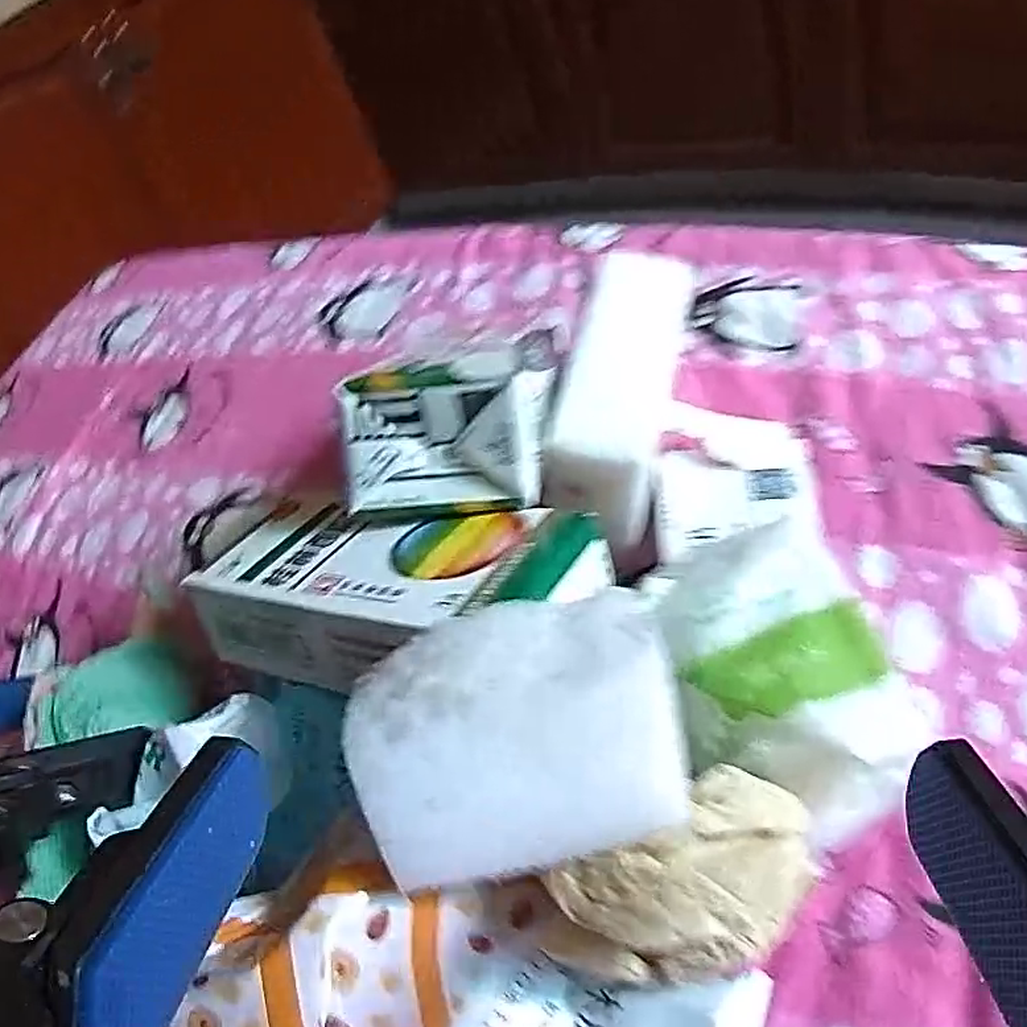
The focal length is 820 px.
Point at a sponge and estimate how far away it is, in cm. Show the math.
Pixel: (519, 733)
Opposite edges: (350, 773), (677, 702)
Apparent size = sqrt((677 - 350)^2 + (773 - 702)^2) = 335 px
Physical size: about 5.8 cm
Depth = focal length * physical size / apparent size = 820 * 5.8 / 335 = 14.2 cm
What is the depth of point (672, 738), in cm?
13.8
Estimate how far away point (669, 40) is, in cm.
105.0
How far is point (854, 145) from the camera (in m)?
1.105
